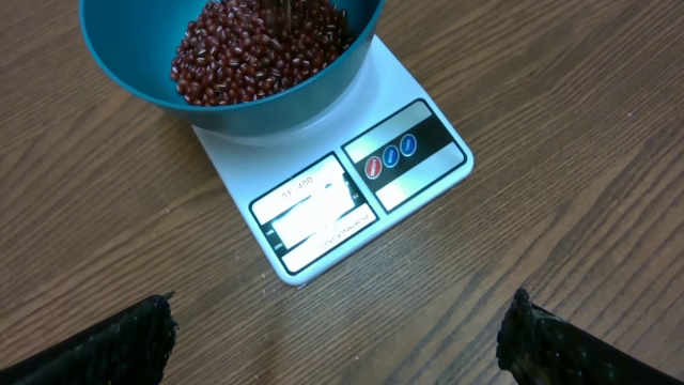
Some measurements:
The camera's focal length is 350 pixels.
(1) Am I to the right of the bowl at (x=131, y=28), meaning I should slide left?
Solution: yes
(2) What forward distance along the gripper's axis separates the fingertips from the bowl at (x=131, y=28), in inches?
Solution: 6.4 in
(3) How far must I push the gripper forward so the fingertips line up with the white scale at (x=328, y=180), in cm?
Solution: 14.1 cm
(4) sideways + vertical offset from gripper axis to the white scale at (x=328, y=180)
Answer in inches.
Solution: left 0.4 in, then down 0.9 in
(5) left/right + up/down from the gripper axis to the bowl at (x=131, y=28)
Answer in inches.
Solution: left 5.1 in, then up 2.8 in
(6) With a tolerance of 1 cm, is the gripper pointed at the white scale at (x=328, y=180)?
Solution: no
